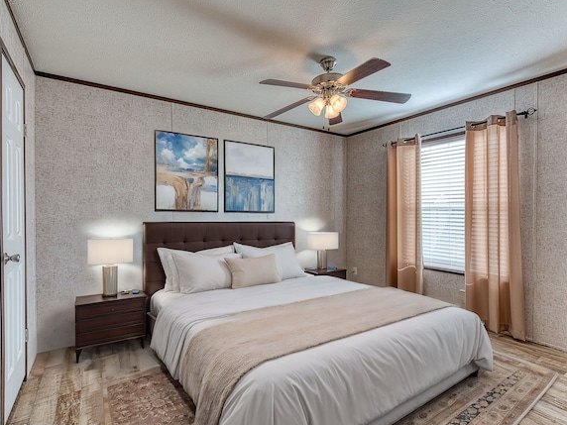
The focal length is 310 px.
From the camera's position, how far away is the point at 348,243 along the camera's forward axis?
529 cm

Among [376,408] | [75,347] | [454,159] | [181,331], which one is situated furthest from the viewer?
[454,159]

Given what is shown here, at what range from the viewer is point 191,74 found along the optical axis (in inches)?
119

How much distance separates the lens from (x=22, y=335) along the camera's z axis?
7.94ft

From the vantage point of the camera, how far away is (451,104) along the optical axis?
12.6 ft

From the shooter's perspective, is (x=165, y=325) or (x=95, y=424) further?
(x=165, y=325)

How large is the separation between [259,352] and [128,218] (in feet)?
7.92

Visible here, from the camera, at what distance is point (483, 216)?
137 inches

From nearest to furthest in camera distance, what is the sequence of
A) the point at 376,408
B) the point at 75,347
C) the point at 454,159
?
the point at 376,408 → the point at 75,347 → the point at 454,159

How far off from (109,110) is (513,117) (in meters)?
4.24

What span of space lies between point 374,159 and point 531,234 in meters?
2.25

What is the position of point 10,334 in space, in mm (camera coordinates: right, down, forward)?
(-1848, 825, 2100)

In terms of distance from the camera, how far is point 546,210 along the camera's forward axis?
3081 millimetres

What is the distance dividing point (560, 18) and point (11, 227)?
160 inches

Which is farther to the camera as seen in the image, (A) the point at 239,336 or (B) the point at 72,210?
(B) the point at 72,210

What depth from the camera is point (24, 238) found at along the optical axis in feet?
8.11

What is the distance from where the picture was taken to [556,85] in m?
3.02

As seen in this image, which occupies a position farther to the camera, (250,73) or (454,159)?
(454,159)

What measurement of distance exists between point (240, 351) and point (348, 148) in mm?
4250

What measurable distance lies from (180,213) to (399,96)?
2672 mm

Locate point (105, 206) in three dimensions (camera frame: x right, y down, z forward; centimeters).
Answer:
(-188, -6, 327)

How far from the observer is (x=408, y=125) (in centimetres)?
435

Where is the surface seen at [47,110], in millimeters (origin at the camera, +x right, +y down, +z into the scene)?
(-2283, -985, 2986)
